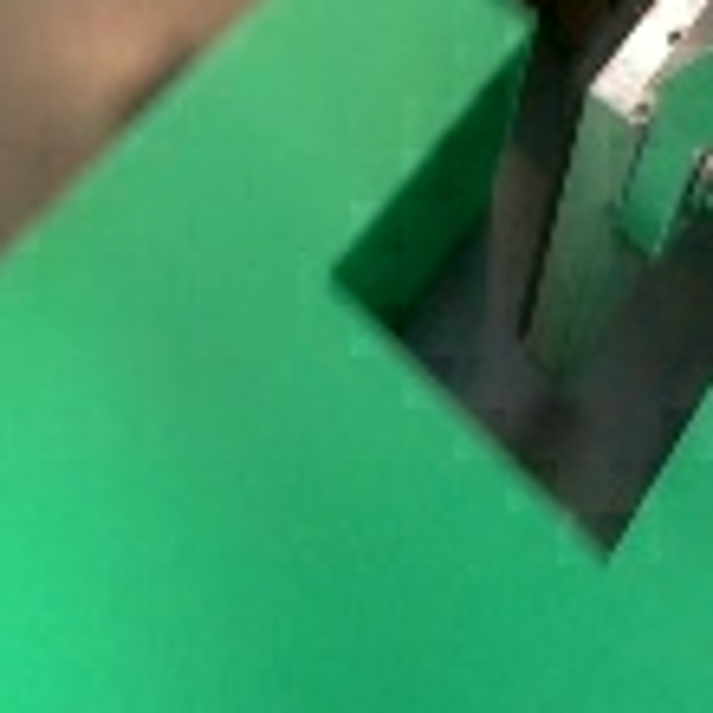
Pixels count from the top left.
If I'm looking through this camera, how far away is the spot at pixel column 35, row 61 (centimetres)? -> Looks like 17.1 cm.
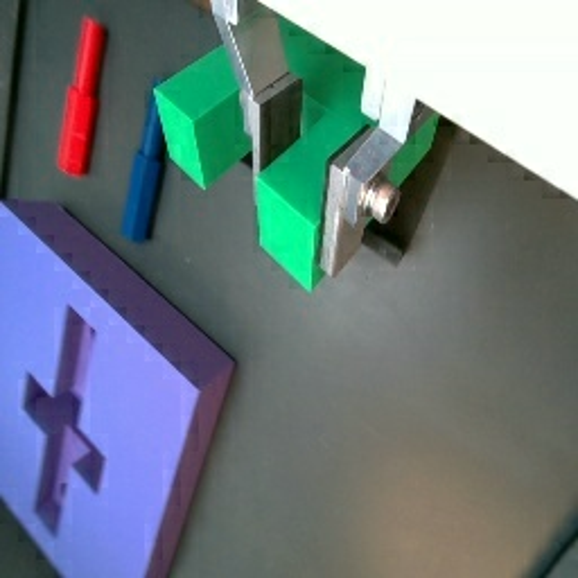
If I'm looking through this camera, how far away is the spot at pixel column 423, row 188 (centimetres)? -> Looks like 21.7 cm.
